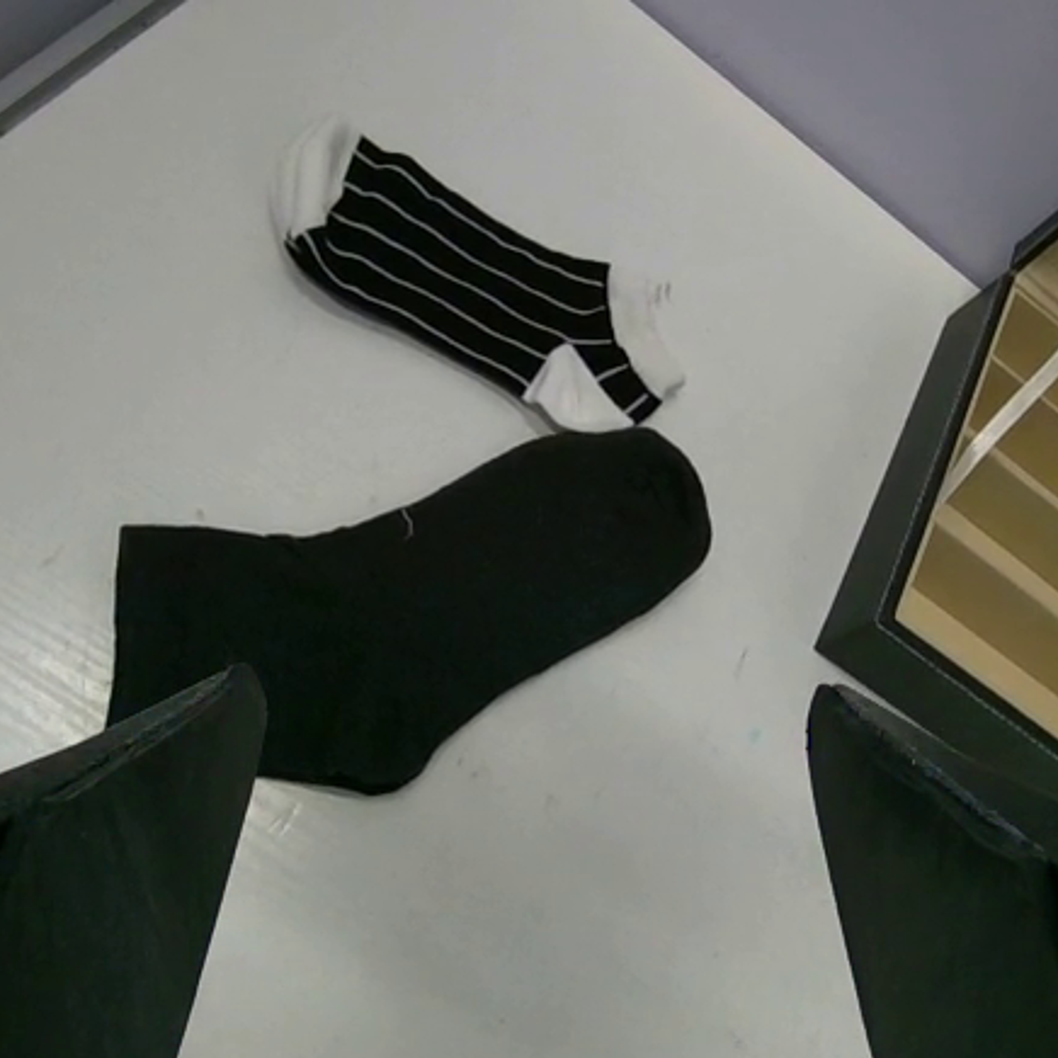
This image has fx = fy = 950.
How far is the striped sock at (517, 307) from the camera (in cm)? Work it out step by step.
Actual size ≈ 19.3 cm
Opposite edges: (277, 182), (673, 389)
Size in the image = sqrt((673 - 277)^2 + (389 - 182)^2) = 447 px
Distance from the camera = focal length * actual size / size in the image = 950 * 19.3 / 447 = 41.0 cm
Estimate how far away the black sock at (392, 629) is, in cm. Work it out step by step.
Actual size ≈ 23.5 cm
Opposite edges: (115, 689), (697, 565)
Size in the image = sqrt((697 - 115)^2 + (689 - 565)^2) = 595 px
Distance from the camera = focal length * actual size / size in the image = 950 * 23.5 / 595 = 37.5 cm
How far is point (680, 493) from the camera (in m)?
0.419
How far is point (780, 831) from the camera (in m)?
0.405
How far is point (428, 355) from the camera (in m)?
0.411
